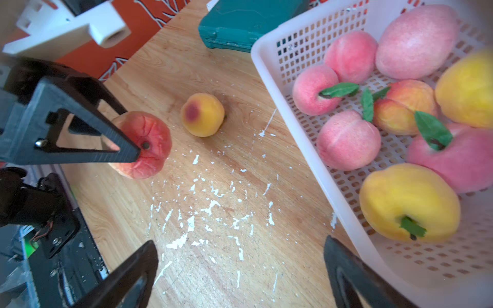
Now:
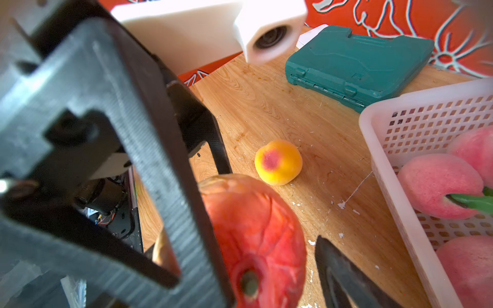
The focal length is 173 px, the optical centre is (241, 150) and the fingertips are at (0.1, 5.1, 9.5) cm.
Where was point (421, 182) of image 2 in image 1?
[301, 89]
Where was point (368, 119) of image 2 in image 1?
[257, 52]
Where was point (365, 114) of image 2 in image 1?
[254, 49]
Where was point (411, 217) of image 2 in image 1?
[291, 118]
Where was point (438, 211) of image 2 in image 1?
[317, 108]
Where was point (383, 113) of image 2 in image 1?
[268, 44]
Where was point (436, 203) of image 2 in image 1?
[314, 102]
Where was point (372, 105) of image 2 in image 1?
[258, 40]
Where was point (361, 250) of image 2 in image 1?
[279, 160]
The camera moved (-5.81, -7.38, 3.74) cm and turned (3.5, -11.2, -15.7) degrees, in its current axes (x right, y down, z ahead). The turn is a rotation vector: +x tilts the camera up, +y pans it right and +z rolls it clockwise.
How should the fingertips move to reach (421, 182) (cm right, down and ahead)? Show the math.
In image 1: (301, 89)
Lens distortion: small
Without the rotation = (301, 89) rotated by (-3.5, 11.2, 15.7) degrees = (355, 120)
Parallax in x = 355 − 421 = -66 px
Pixels from centre = 355 − 241 = 114 px
Depth = (focal length × move right − pixels from centre × move ahead) ÷ parallax = (173 × (-5.81) − 114 × 3.74) ÷ (-66) = (-1005.13 − 426.36) ÷ (-66) = -1431.49 ÷ (-66) = 21.7 cm
Right of the camera ≈ 22.7 cm
Down from the camera ≈ 3.8 cm
Offset = (right, down, depth) − fingertips = (22.7, 3.8, 21.7) − (0.1, 5.1, 9.5) = (22.6, -1.3, 12.2) cm
Would closing now pinch that exact spot? no
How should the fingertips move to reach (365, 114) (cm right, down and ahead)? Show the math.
In image 1: (254, 49)
Lens distortion: small
Without the rotation = (254, 49) rotated by (-3.5, 11.2, 15.7) degrees = (314, 70)
Parallax in x = 314 − 365 = -51 px
Pixels from centre = 314 − 241 = 73 px
Depth = (focal length × move right − pixels from centre × move ahead) ÷ parallax = (173 × (-5.81) − 73 × 3.74) ÷ (-51) = (-1005.13 − 273.02) ÷ (-51) = -1278.15 ÷ (-51) = 25.1 cm
Right of the camera ≈ 18.1 cm
Down from the camera ≈ -4.8 cm
Offset = (right, down, depth) − fingertips = (18.1, -4.8, 25.1) − (0.1, 5.1, 9.5) = (18.0, -9.9, 15.6) cm
Would closing now pinch that exact spot? no
